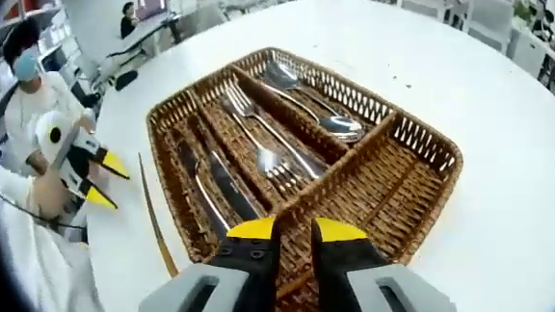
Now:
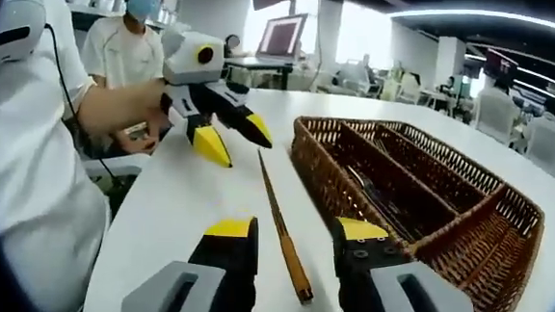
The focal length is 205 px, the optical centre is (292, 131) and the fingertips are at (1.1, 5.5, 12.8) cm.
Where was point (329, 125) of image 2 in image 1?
[179, 100]
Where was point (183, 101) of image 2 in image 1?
[70, 176]
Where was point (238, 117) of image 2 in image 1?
[100, 161]
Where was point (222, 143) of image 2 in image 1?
[102, 194]
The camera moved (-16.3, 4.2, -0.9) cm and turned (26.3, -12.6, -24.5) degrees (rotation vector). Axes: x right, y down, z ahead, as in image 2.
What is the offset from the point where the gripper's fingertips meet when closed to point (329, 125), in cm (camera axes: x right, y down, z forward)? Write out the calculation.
In image 1: (179, 100)
Lens distortion: too large to triangulate
Estimated depth ≈ 32.9 cm
Right of the camera = (x − centre x) × depth / focal length = (329 − 292) × 32.9 / 205 = 5.9 cm
Down from the camera = (y − centre y) × depth / focal length = (125 − 131) × 32.9 / 205 = -1.0 cm
From the fingertips = (right, down, depth) − fingertips = (5.9, -1.0, 32.9) − (1.1, 5.5, 12.8) = (4.8, -6.5, 20.1) cm
Between the fingers? no
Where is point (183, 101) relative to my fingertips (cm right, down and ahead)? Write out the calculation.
In image 1: (70, 176)
Lens distortion: too large to triangulate
Estimated depth ≈ 20.5 cm
Right of the camera ≈ -12.3 cm
Down from the camera ≈ -3.4 cm
From the fingertips = (right, down, depth) − fingertips = (-12.3, -3.4, 20.5) − (1.1, 5.5, 12.8) = (-13.4, -8.9, 7.7) cm
Between the fingers? no
